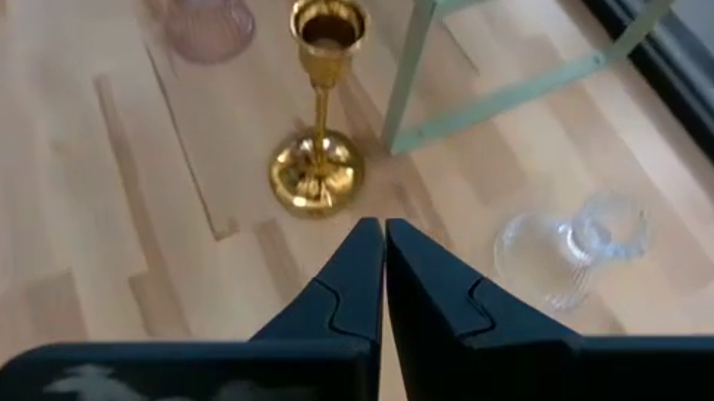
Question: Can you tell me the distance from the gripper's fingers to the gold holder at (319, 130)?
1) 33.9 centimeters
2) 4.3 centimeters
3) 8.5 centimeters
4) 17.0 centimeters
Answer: 4

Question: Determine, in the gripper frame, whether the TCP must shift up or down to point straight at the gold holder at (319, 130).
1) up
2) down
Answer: 2

